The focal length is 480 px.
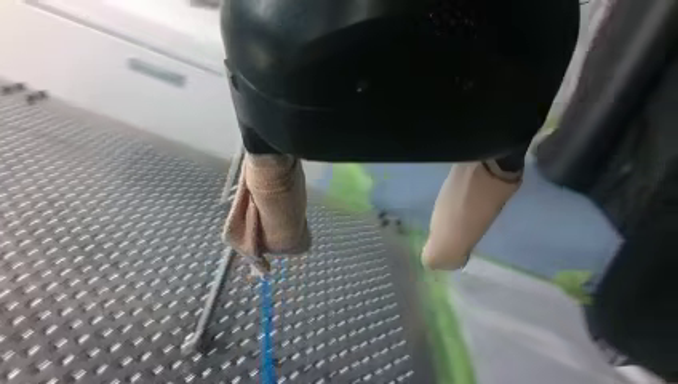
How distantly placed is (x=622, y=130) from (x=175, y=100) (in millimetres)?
1024

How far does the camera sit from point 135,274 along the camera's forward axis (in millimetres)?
388

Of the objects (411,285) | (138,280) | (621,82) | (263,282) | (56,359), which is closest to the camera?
(56,359)

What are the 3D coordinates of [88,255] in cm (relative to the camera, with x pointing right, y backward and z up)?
(-20.3, -38.7, -3.8)

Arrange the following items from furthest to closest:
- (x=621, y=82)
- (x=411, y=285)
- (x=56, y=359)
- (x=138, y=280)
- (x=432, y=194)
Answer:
(x=621, y=82) → (x=432, y=194) → (x=411, y=285) → (x=138, y=280) → (x=56, y=359)

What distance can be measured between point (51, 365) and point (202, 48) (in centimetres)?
99.1

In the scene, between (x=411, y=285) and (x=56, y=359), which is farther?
(x=411, y=285)

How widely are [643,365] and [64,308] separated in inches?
25.59

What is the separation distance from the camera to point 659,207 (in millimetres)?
644

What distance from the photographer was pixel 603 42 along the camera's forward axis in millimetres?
1143

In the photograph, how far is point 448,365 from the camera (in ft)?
1.49

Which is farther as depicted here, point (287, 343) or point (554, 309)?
point (554, 309)

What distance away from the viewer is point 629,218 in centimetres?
102.1

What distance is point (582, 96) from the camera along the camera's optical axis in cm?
115.0

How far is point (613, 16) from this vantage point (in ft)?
3.73

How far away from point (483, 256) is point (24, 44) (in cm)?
103.1

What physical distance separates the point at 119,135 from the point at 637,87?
3.379ft

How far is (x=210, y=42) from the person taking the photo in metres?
1.18

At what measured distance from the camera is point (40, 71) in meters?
1.05

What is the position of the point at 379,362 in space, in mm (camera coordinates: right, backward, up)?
(30, -413, -132)

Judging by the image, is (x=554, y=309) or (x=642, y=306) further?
(x=554, y=309)

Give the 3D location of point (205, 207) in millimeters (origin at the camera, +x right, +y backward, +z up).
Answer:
(-154, -537, 0)

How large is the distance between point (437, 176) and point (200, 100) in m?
0.57
